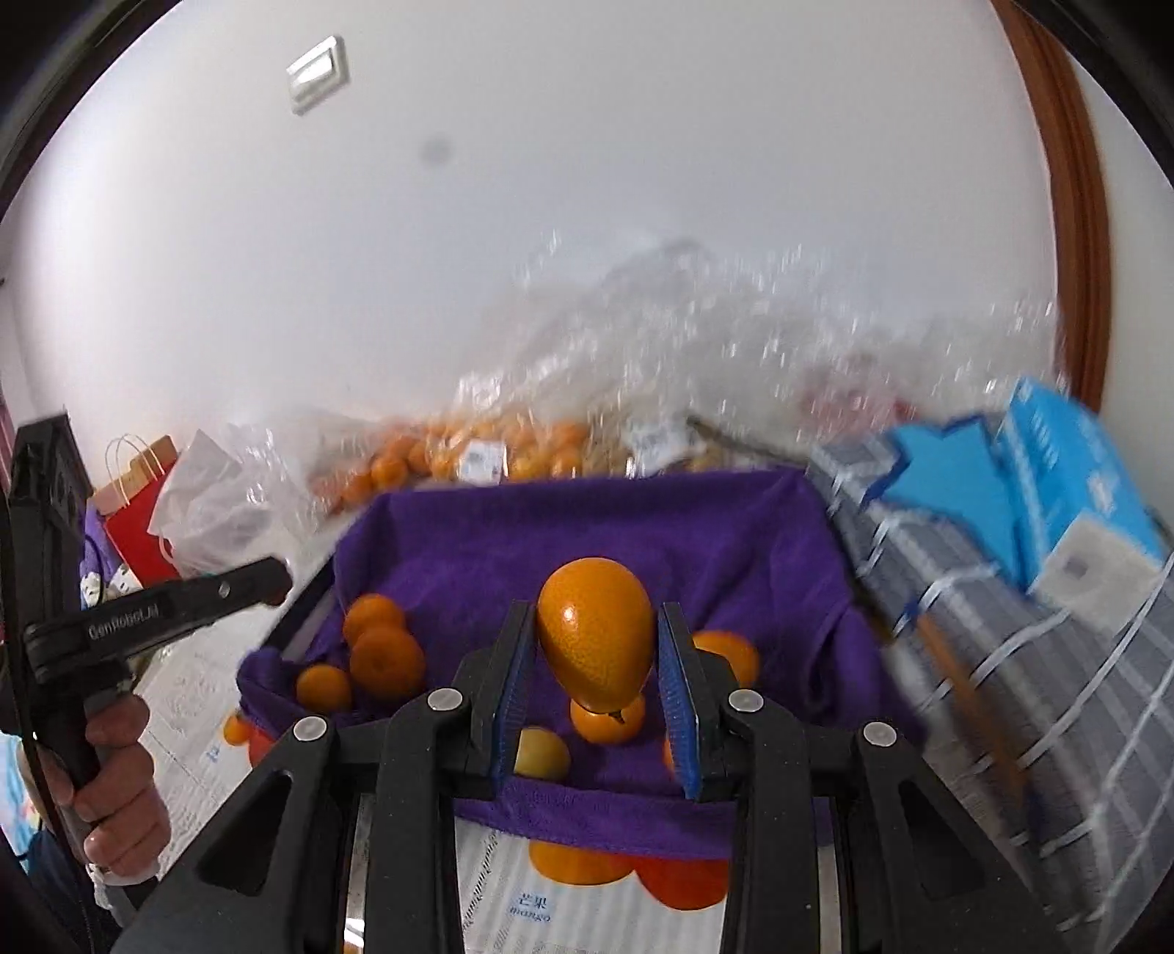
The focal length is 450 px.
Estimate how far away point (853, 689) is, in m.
0.143
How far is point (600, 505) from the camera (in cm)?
30.5
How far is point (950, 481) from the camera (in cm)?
20.7
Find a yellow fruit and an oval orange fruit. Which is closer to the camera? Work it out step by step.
Yellow fruit: at (541, 753), depth ~ 15.8 cm
Oval orange fruit: at (596, 635), depth ~ 10.5 cm
Compare the depths: 10.5 < 15.8
Closer: oval orange fruit
